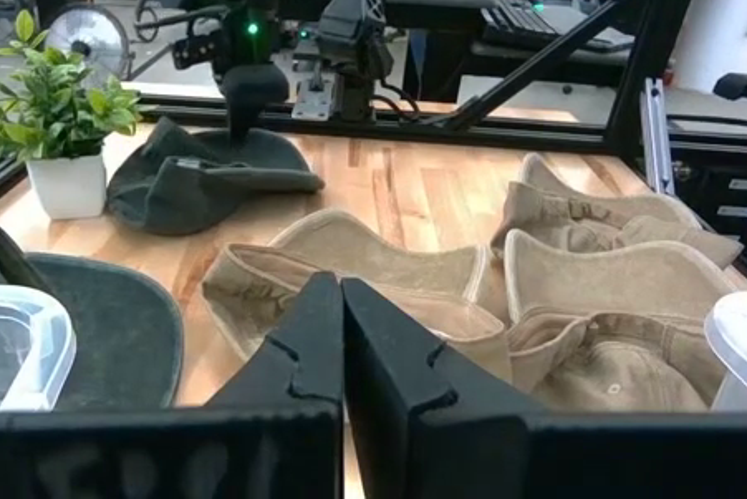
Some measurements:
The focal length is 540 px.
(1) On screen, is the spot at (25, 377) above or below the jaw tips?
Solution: below
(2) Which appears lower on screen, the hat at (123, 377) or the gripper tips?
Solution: the hat at (123, 377)
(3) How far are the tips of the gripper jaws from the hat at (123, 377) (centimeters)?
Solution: 25.3 cm
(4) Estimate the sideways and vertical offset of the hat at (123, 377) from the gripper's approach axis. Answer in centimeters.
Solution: left: 11.4 cm / down: 15.0 cm
